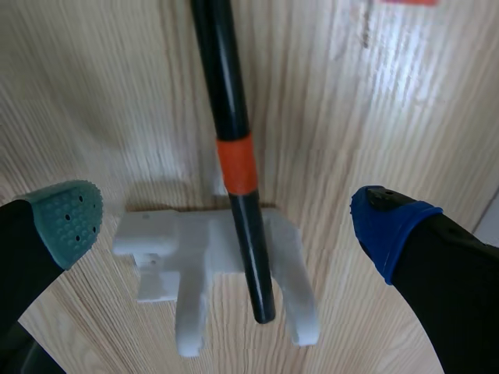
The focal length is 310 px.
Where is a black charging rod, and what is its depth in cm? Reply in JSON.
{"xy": [228, 93], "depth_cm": 9.3}
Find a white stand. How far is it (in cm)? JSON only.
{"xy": [155, 241], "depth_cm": 13.2}
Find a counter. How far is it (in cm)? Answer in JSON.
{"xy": [94, 101], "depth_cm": 11.4}
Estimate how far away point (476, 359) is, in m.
0.063
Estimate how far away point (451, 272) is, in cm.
6.9
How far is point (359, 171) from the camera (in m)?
0.146
